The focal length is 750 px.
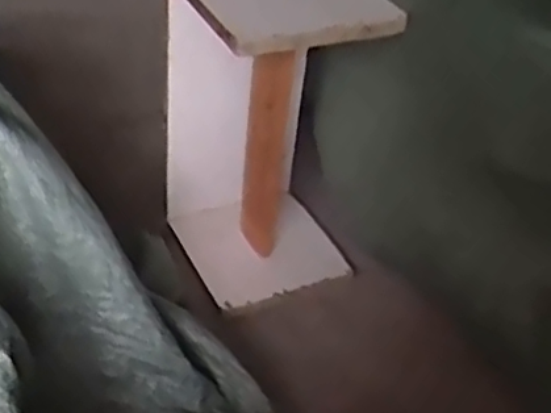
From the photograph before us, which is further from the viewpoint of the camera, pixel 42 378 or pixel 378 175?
pixel 378 175

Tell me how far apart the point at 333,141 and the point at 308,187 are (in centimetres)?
11.9

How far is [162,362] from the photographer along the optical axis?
0.832 meters

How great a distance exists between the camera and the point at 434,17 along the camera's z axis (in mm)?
788

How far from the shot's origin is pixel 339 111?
3.372 feet

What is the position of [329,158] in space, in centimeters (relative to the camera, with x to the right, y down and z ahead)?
(7.8, -7.0, 109.6)

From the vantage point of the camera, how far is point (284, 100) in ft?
3.043

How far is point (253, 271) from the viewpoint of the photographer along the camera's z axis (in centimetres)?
111.2

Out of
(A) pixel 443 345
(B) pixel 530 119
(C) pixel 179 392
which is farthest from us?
(A) pixel 443 345

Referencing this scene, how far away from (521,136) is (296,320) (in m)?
0.393

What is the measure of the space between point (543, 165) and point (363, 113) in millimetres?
269

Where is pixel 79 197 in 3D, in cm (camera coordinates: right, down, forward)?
(-20.9, -0.9, 78.7)

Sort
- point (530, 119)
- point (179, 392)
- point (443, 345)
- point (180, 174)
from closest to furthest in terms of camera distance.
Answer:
point (530, 119) < point (179, 392) < point (443, 345) < point (180, 174)

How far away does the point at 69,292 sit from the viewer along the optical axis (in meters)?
0.793

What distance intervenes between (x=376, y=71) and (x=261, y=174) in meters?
0.209

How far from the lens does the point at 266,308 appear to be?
3.327ft

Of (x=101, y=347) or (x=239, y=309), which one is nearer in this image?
(x=101, y=347)

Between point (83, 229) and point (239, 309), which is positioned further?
point (239, 309)

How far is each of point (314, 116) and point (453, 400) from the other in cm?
42.9

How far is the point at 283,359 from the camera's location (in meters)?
0.996

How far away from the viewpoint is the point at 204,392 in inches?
33.54

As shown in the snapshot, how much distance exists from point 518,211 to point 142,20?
89.2 cm

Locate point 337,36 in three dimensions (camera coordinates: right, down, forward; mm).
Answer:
(64, -178, 784)
